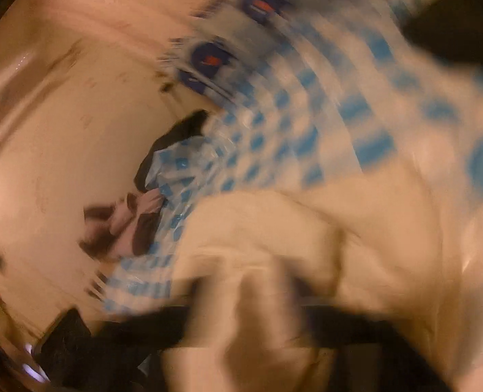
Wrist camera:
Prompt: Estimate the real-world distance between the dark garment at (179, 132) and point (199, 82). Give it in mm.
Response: Estimated: 290 millimeters.

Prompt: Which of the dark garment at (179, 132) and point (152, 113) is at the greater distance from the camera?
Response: Probably point (152, 113).

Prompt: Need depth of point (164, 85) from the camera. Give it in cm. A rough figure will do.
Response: The depth is 117 centimeters.

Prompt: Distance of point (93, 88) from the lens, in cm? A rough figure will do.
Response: The camera is 107 centimeters from point (93, 88).

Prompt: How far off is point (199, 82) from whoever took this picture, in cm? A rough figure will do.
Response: Close to 95 centimeters.

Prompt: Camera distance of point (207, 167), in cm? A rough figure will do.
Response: That's 82 centimeters.

